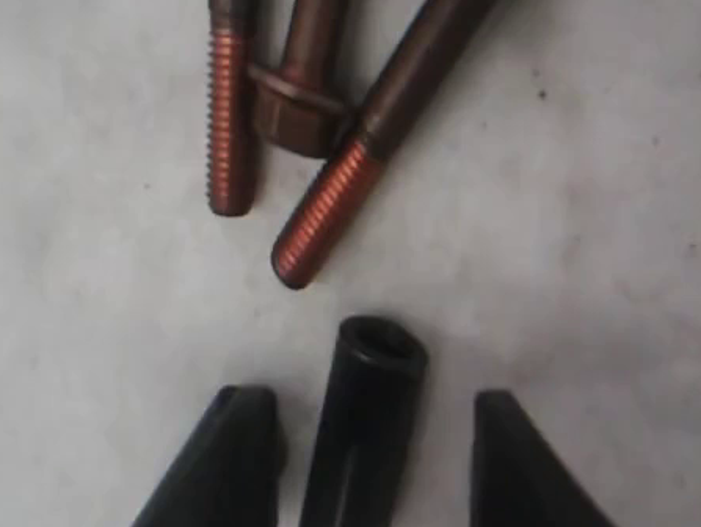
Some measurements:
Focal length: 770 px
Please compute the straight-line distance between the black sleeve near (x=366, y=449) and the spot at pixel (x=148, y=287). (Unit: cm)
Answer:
~5.2 centimeters
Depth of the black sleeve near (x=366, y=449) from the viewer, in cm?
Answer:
~13.6 centimeters
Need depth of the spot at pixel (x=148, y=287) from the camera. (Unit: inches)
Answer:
~6.0 inches
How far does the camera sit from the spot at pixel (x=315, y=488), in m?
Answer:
~0.143 meters
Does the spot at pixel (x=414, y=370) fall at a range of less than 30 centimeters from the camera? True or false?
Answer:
True
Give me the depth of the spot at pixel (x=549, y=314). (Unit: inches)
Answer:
~5.4 inches
